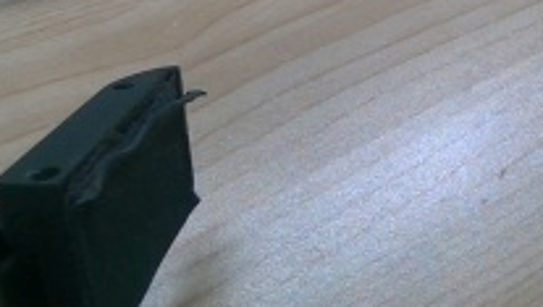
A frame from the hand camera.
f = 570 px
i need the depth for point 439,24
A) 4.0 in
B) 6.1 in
B

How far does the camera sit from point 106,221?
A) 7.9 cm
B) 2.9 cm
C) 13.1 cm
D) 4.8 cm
A

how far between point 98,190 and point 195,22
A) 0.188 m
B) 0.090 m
B

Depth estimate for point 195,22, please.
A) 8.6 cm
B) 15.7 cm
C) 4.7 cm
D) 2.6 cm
B

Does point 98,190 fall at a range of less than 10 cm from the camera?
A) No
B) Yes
B

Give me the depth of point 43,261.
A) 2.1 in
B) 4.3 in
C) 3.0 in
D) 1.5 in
C

